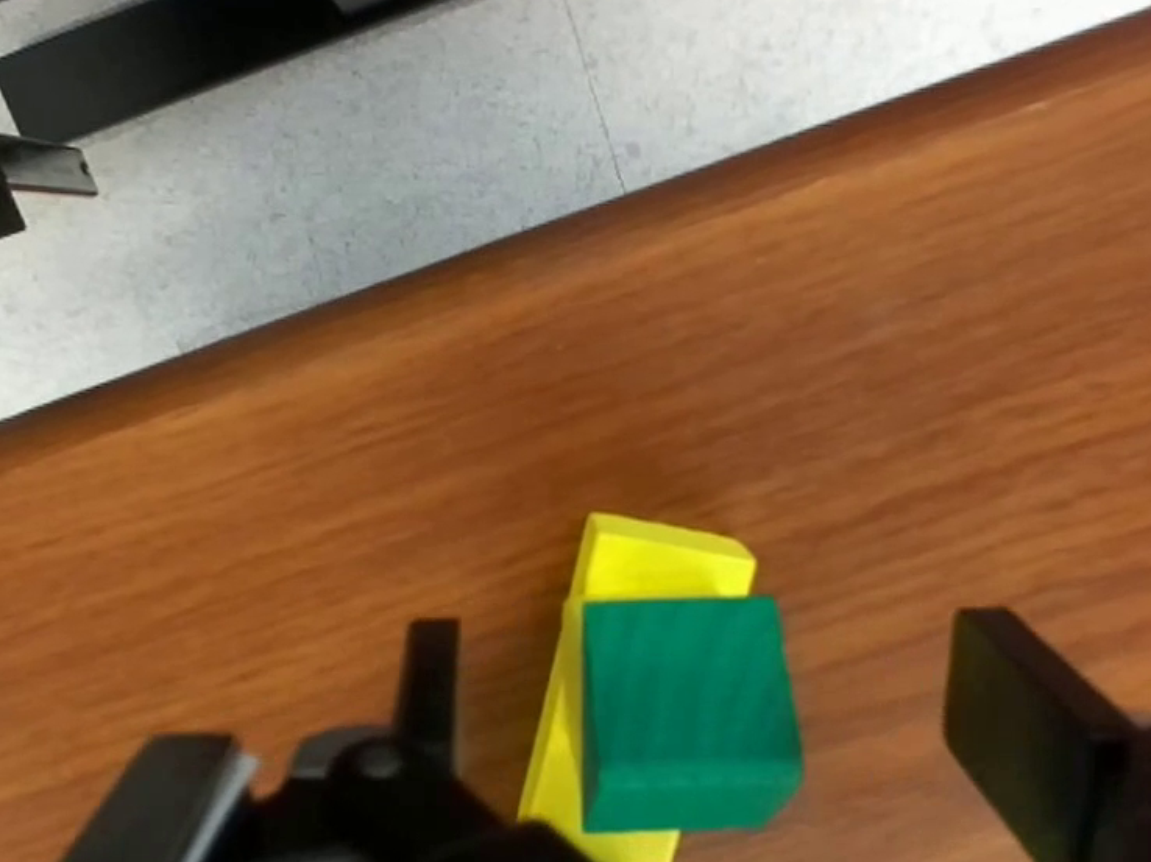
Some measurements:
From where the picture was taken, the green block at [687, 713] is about 7.1 inches away.
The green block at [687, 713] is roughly 1.3 inches across.
